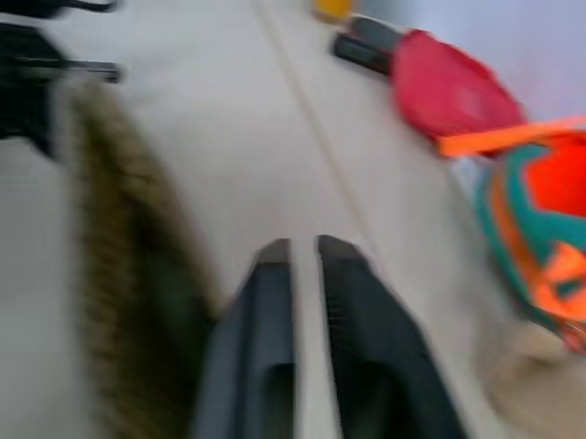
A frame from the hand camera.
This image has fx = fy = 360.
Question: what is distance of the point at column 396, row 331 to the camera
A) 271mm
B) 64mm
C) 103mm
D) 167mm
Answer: B) 64mm

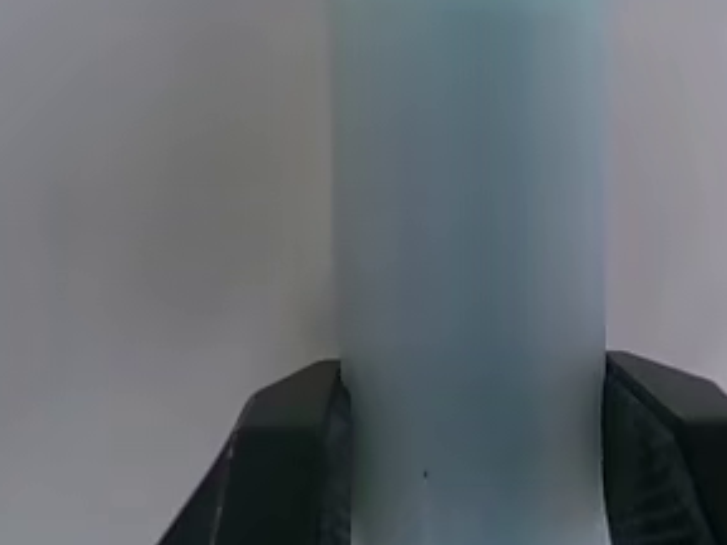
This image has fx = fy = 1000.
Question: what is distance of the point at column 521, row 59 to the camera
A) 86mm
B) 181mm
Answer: A) 86mm

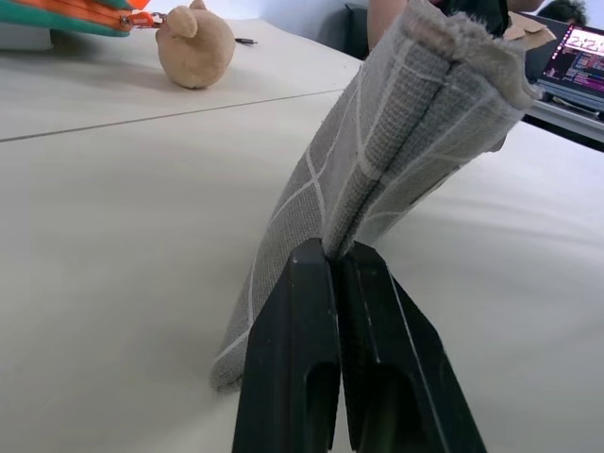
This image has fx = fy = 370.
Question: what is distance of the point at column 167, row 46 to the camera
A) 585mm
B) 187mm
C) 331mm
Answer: C) 331mm

